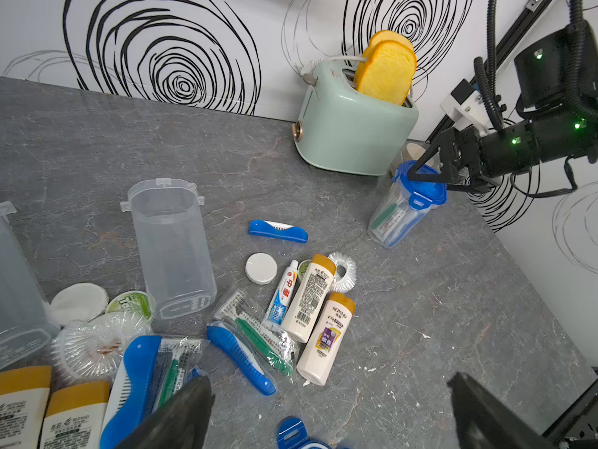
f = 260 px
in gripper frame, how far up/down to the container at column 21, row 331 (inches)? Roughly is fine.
3 inches down
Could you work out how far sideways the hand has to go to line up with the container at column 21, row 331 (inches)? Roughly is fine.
10 inches to the left
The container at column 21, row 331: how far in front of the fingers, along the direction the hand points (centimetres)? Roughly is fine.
10 centimetres
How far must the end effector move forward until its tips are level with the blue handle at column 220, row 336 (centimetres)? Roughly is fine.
16 centimetres
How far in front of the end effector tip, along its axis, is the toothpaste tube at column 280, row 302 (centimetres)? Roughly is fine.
22 centimetres
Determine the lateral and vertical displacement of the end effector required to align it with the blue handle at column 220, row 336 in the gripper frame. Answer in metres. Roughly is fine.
0.13 metres to the left / 0.15 metres down
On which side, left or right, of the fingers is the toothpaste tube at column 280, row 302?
Left
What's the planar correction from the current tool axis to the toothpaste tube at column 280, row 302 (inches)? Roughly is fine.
3 inches to the left / 6 inches down
